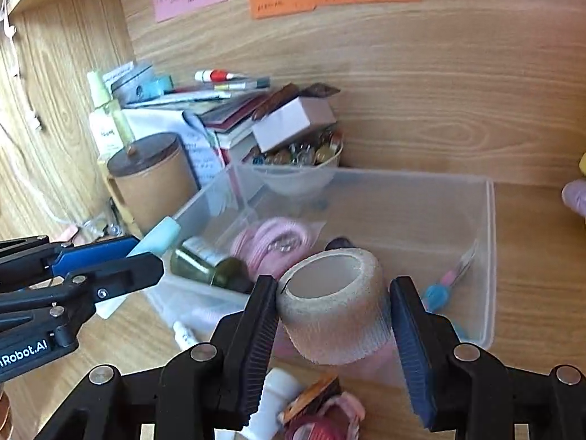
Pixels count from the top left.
* **the beige bandage roll seen at (x=330, y=281) grip opening:** 0.04 m
* **depth at the beige bandage roll seen at (x=330, y=281):** 0.12 m
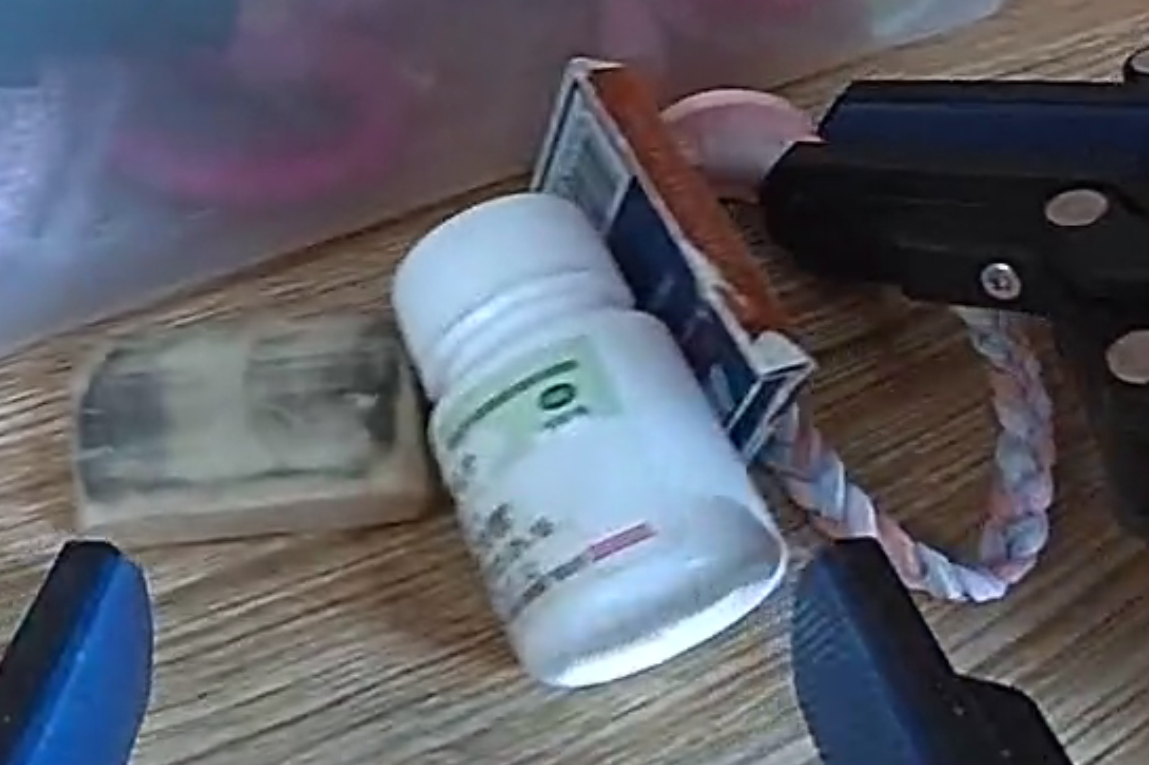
* **the white pill bottle seen at (x=622, y=536) grip opening:** 0.03 m
* **depth at the white pill bottle seen at (x=622, y=536):** 0.12 m
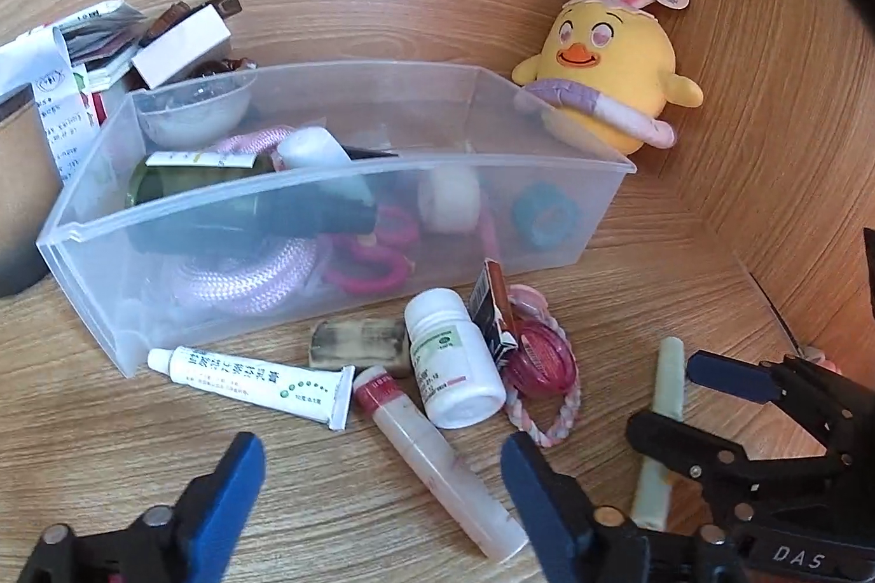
* **depth at the white pill bottle seen at (x=462, y=388):** 0.12 m
